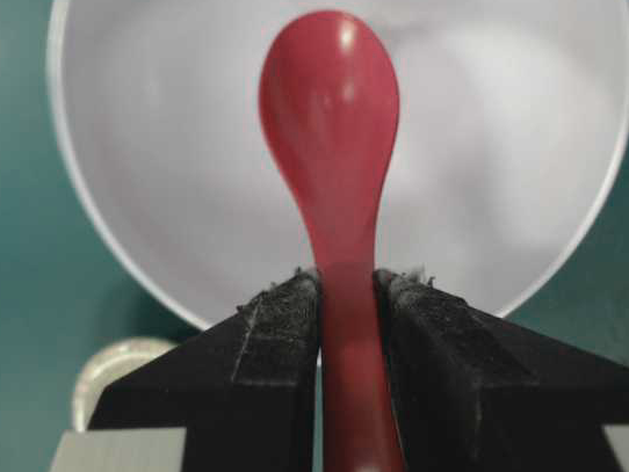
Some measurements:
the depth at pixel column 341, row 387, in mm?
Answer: 141 millimetres.
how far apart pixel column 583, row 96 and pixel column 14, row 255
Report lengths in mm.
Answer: 215 millimetres.
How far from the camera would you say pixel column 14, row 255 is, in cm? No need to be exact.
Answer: 30 centimetres.
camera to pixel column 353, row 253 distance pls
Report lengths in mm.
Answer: 160 millimetres.
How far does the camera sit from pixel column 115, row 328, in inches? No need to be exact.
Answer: 12 inches.
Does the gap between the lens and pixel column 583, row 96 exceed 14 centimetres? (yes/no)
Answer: Yes.
